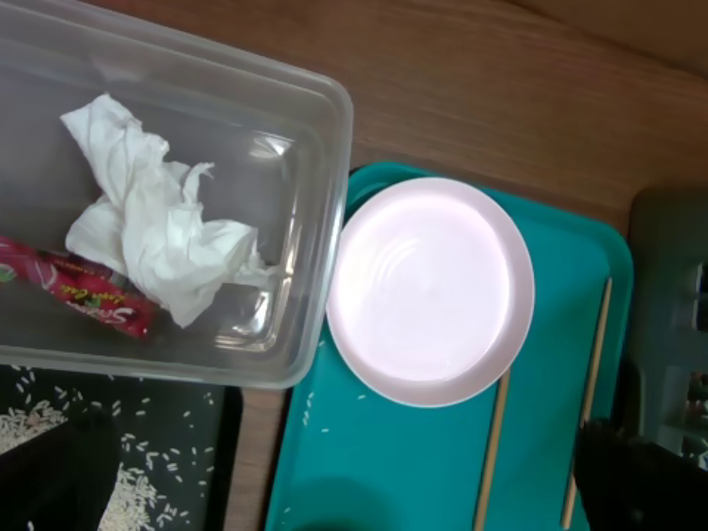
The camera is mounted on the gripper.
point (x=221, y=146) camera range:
0.363 meters.
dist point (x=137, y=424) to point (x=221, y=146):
0.214 meters.
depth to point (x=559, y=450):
0.448 meters.
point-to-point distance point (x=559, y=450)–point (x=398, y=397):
0.182 meters.
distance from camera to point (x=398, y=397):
0.386 meters.
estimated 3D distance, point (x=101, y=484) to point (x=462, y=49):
0.434 meters.
